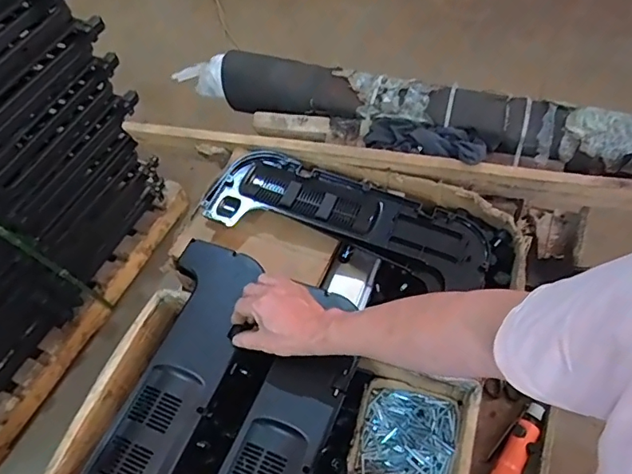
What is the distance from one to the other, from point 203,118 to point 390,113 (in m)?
1.314

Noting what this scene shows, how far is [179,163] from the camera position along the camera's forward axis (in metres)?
2.015

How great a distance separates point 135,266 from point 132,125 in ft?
3.011

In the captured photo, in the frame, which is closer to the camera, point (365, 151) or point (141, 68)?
point (365, 151)

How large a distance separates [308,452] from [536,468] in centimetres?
40.2

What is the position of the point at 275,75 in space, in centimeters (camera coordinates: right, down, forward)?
(-8.5, -34.5, 108.9)

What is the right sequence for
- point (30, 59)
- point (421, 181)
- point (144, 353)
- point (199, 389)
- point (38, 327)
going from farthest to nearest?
point (38, 327) > point (30, 59) > point (421, 181) > point (144, 353) > point (199, 389)

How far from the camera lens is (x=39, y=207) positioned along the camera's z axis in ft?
5.486

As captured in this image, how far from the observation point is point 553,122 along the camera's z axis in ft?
2.986

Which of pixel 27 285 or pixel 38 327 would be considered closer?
pixel 27 285

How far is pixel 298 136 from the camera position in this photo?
105.7 cm

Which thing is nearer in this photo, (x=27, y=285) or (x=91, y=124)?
(x=27, y=285)

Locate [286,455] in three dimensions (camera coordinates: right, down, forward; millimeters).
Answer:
(-36, 277, 648)

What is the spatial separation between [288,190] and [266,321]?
1.080ft

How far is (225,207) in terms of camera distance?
0.900 metres

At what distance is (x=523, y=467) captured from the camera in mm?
778

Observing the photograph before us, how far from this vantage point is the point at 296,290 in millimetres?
714

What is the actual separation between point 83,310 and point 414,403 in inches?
51.21

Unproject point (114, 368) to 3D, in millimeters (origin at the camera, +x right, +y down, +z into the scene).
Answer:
(-298, 195, 773)

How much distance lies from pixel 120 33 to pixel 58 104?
22.67 inches

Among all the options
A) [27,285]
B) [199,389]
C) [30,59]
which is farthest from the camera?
[27,285]

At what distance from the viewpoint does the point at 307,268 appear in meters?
0.902

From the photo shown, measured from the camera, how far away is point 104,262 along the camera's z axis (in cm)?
180.8
